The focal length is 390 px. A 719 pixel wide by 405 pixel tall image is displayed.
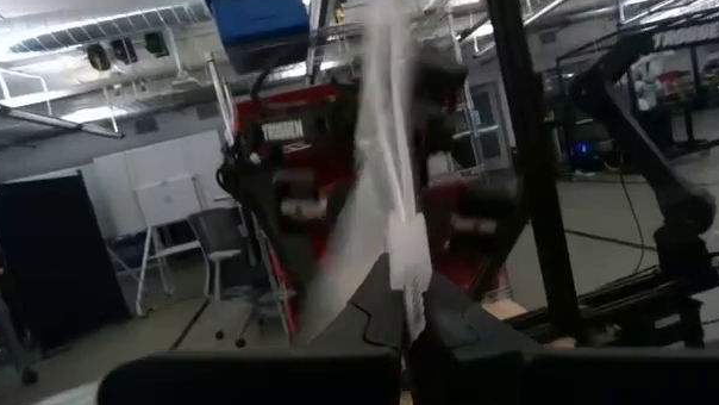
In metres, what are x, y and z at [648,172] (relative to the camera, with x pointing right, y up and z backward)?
(0.518, 0.055, -0.675)

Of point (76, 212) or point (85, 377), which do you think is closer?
point (85, 377)

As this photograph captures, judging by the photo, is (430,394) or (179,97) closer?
(430,394)

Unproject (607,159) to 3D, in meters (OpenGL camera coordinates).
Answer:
(3.222, 0.564, -4.905)

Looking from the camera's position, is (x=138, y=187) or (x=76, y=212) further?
(x=138, y=187)

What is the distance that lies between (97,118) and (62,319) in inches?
93.44

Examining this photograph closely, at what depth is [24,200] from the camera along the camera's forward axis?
3.593m

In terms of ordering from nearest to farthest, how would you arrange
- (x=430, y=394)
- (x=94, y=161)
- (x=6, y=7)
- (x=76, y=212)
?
(x=430, y=394), (x=6, y=7), (x=76, y=212), (x=94, y=161)

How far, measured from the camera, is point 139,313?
4168 mm

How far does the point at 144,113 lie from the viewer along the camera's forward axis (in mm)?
4714

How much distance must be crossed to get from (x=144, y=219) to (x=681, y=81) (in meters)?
6.187

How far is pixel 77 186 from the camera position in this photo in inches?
157.81

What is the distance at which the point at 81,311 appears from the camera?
3.691m

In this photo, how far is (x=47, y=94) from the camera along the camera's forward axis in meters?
4.293

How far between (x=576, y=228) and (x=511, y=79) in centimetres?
348.6

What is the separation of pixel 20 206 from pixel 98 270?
0.879 meters

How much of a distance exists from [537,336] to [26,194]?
179.39 inches

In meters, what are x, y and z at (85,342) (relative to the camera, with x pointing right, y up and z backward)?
(-2.621, -1.337, -3.683)

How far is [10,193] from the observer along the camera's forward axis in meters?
3.540

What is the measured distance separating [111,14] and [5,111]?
1561mm

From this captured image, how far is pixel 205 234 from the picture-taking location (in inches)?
123.16

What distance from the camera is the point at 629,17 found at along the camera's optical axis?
4.772 metres

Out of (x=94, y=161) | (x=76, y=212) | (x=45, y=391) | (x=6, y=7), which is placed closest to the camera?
(x=45, y=391)
